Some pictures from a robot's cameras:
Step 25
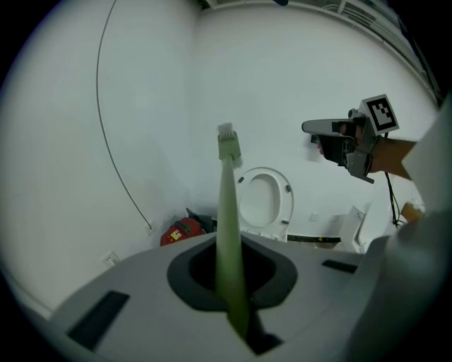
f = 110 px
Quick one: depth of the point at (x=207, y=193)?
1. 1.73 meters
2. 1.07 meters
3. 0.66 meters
2
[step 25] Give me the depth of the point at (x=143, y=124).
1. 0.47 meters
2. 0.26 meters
1
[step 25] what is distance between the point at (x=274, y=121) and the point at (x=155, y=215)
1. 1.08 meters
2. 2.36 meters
1
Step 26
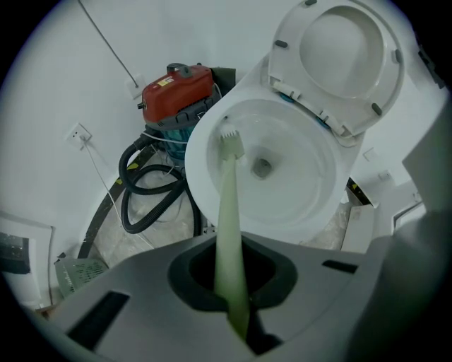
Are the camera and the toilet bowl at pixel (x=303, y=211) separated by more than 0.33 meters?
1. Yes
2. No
2
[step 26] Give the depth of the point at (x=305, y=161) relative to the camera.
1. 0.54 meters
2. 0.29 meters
2
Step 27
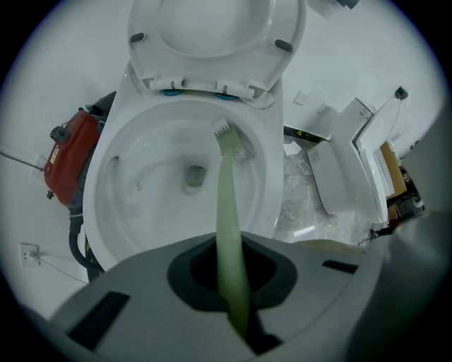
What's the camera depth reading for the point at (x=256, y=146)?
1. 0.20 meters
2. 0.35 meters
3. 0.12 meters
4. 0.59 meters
1
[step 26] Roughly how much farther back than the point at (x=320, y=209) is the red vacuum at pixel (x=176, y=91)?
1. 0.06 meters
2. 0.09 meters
2
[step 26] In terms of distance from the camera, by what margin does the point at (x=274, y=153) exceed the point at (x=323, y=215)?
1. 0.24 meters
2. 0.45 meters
1
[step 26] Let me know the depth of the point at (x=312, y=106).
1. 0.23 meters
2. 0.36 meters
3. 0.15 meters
1
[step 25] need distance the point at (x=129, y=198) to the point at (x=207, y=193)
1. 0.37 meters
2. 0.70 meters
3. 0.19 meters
2
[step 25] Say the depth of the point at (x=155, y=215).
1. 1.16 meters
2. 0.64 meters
2
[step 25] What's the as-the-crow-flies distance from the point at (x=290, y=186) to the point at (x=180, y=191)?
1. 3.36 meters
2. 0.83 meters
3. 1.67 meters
2
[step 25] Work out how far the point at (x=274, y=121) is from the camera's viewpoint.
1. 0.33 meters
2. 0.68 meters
2
